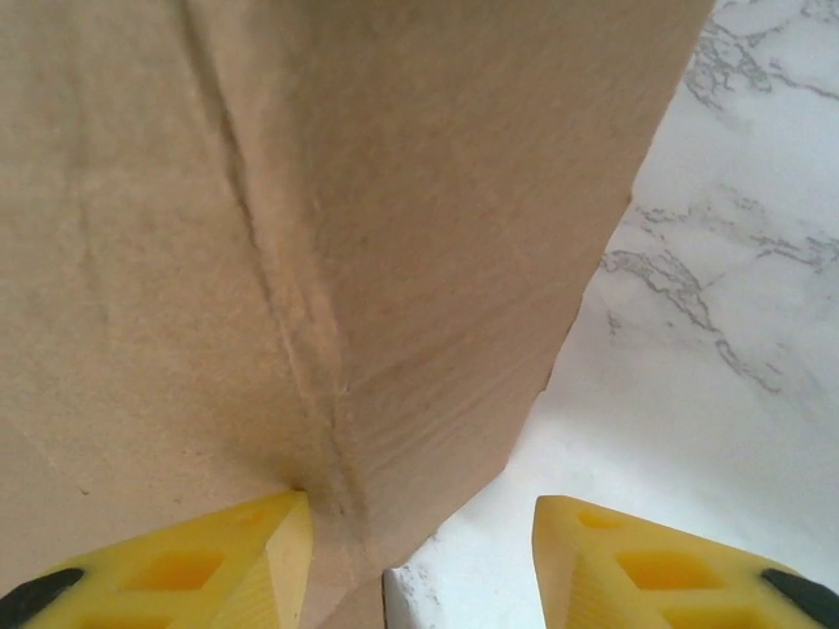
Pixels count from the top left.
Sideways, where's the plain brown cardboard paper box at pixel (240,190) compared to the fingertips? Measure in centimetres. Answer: 1.7 centimetres left
